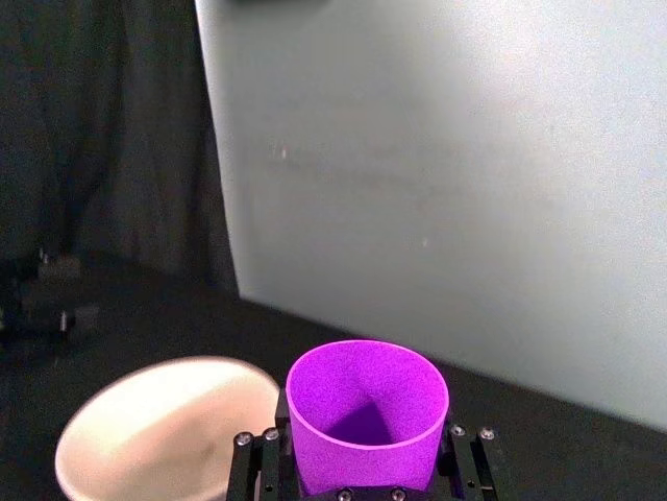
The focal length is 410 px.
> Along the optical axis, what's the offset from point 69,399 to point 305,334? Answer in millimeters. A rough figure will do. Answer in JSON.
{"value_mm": 109}
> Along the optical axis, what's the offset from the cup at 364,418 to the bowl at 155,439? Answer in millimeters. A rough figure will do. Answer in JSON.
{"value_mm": 142}
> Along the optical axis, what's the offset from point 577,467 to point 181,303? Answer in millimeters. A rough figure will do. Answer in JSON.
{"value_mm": 272}
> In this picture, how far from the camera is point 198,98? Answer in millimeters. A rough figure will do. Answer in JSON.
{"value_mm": 830}
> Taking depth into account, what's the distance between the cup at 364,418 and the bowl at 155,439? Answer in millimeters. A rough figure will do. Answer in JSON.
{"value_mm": 216}
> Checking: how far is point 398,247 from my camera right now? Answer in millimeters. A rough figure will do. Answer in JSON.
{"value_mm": 784}
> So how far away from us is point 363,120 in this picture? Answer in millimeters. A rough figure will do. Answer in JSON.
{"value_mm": 754}
